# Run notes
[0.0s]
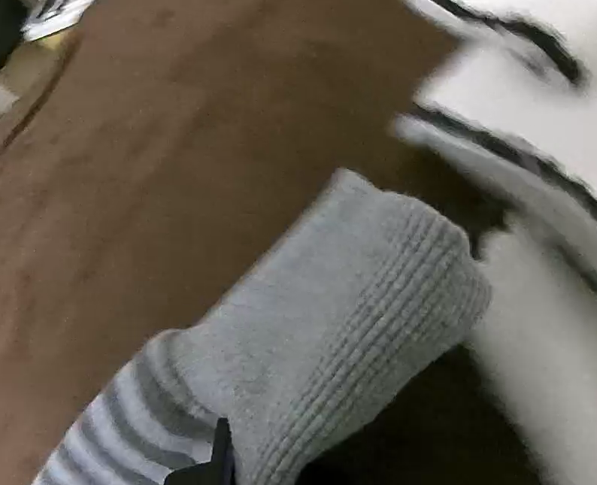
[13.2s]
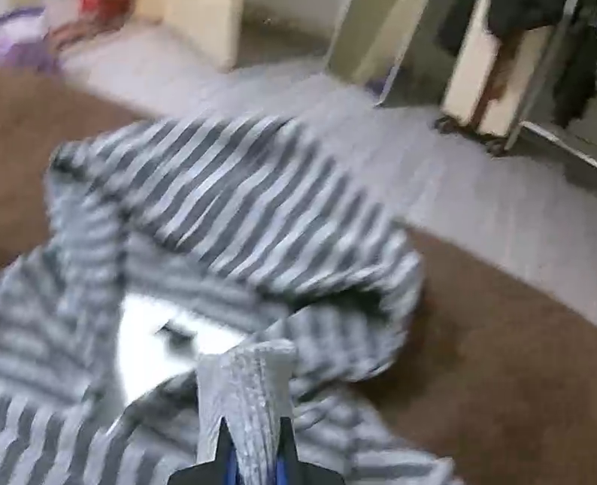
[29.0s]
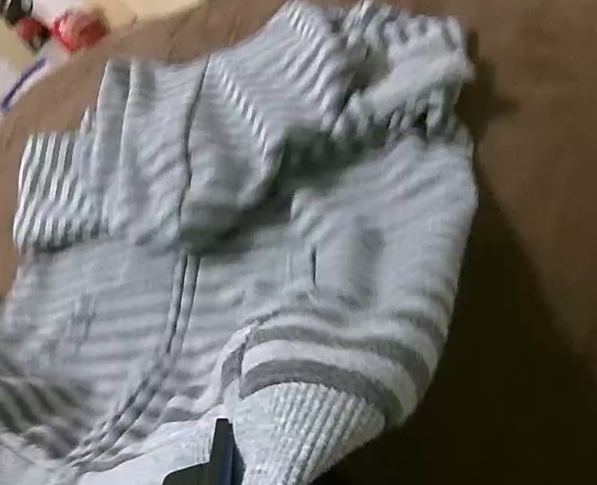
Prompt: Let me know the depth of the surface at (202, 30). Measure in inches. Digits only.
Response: 24.0

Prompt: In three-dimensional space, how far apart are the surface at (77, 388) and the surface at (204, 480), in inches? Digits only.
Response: 9.7

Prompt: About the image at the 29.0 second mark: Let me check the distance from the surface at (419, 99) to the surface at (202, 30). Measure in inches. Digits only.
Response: 16.6

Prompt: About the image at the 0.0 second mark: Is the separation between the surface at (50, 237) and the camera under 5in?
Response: No

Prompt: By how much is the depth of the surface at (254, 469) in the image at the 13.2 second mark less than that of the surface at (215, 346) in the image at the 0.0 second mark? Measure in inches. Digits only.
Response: 1.4

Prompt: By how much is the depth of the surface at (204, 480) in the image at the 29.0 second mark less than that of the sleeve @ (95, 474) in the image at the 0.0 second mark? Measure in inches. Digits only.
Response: 1.8

